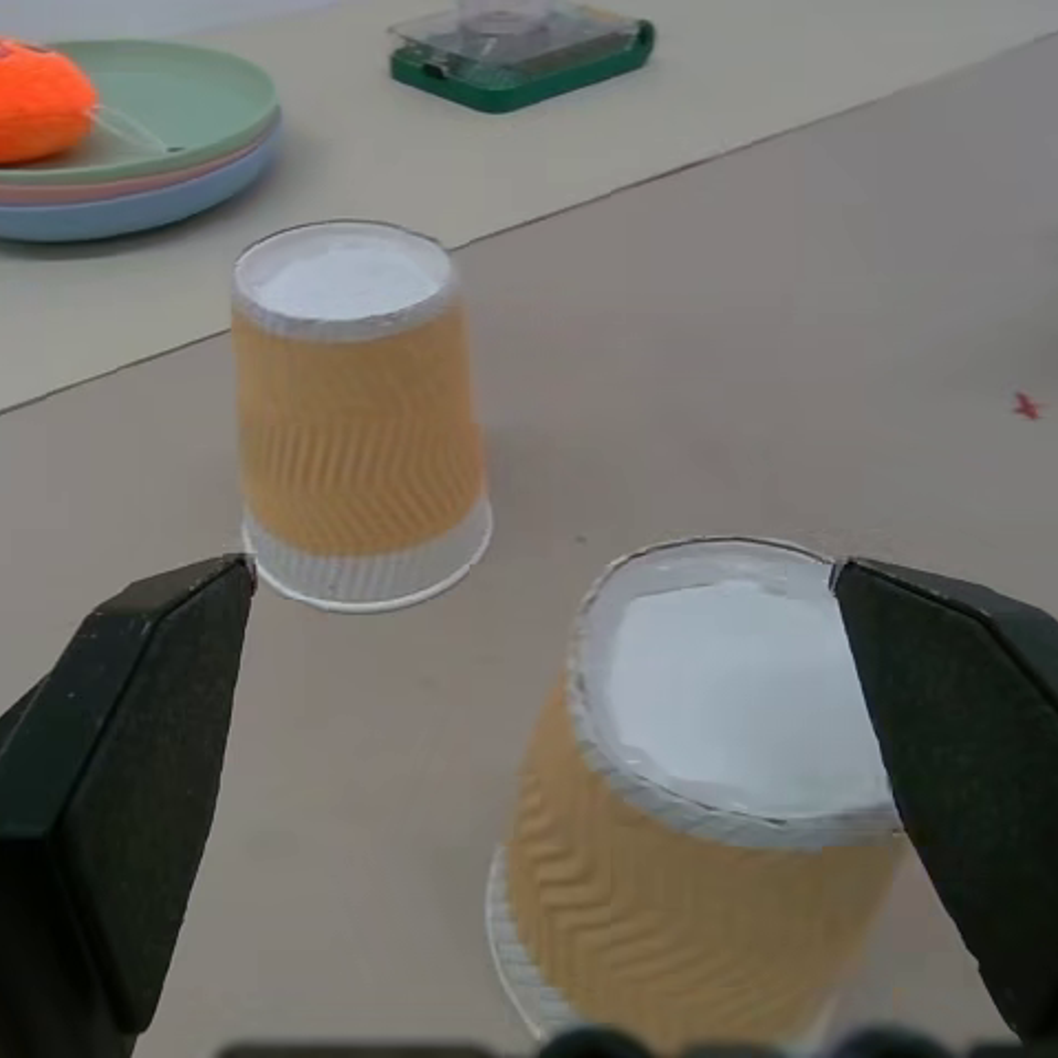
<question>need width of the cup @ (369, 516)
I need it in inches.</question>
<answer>That'd be about 2.3 inches.</answer>
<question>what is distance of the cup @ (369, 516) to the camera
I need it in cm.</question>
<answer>22.1 centimeters from the camera.</answer>
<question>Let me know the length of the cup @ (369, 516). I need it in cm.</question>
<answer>Estimated 10.3 centimeters.</answer>
